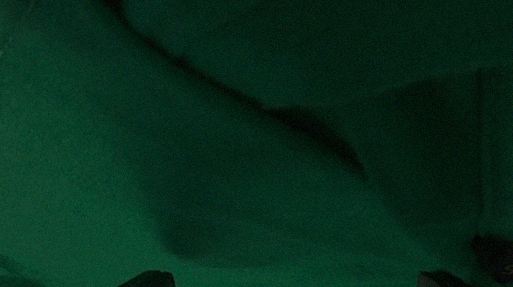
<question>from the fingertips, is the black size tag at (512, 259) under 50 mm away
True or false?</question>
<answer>False</answer>
